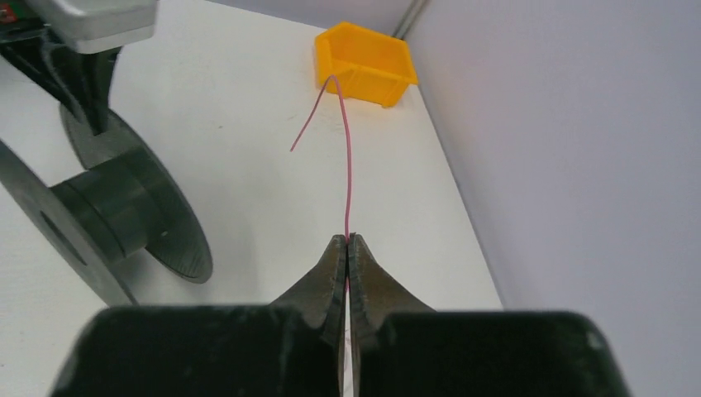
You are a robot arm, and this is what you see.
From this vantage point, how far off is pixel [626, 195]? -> I'd estimate 0.459m.
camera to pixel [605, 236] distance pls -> It's about 0.481m away.
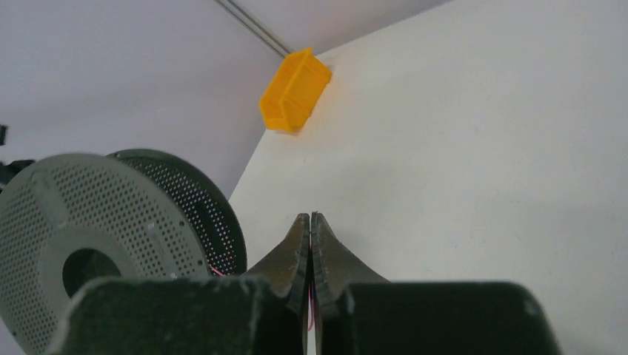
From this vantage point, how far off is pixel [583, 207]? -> I'd estimate 0.261m.
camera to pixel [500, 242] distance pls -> It's about 0.295m away.
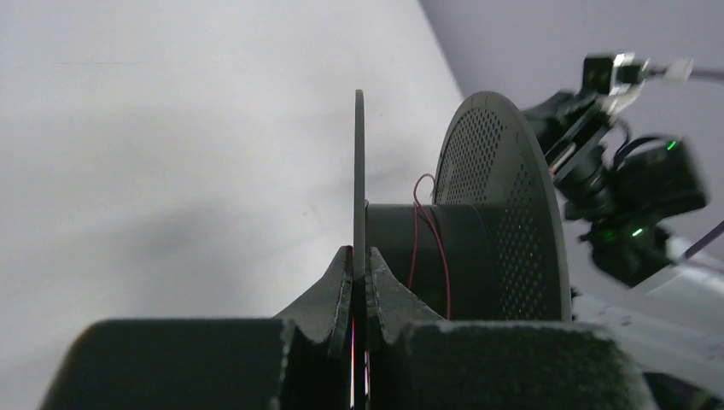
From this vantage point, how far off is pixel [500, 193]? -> I'd estimate 0.155m.
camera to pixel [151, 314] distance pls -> It's about 0.333m away.
